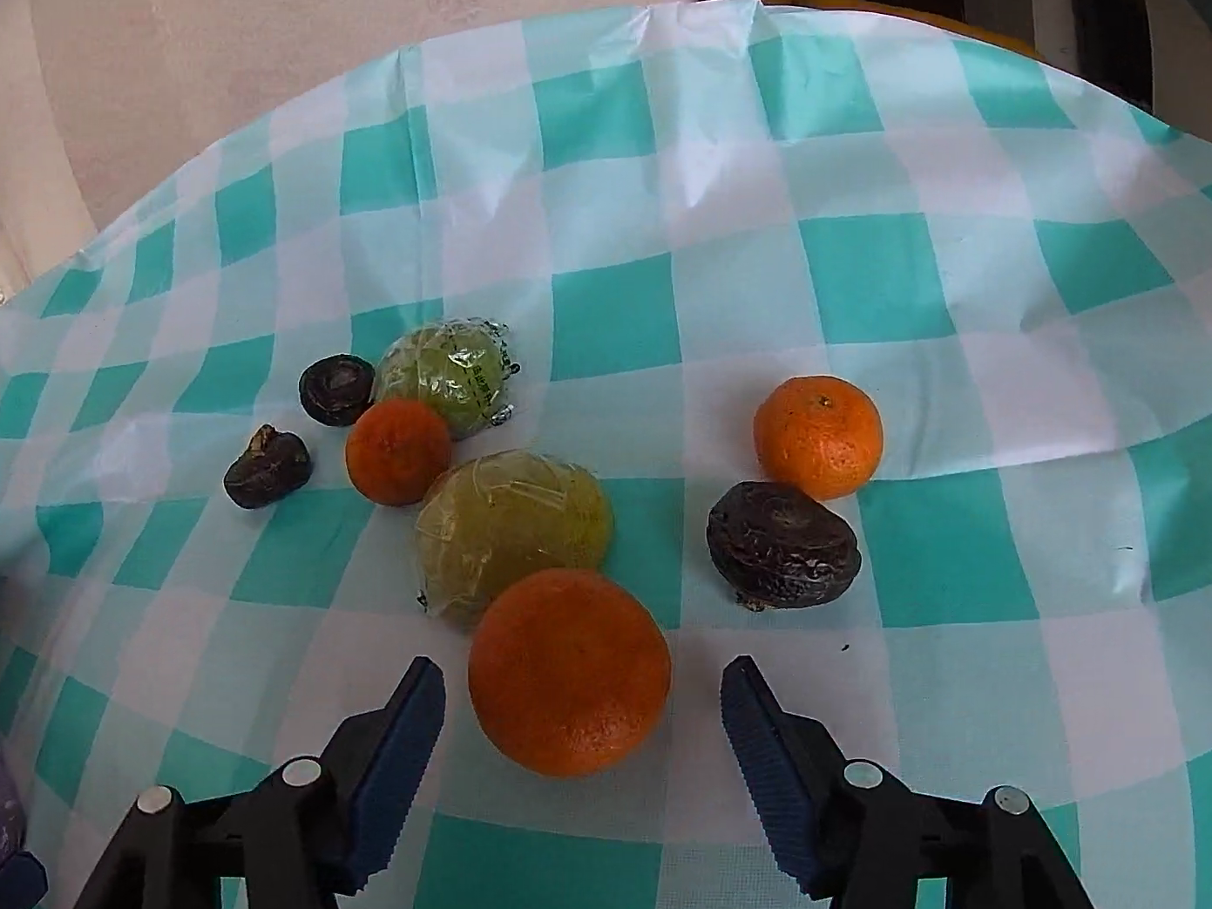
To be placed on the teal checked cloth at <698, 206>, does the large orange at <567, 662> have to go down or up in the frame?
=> up
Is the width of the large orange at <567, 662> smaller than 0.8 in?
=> no
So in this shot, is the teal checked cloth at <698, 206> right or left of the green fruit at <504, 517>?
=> right
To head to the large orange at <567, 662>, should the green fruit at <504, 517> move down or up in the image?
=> down
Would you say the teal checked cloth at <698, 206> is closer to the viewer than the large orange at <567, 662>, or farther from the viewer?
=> farther
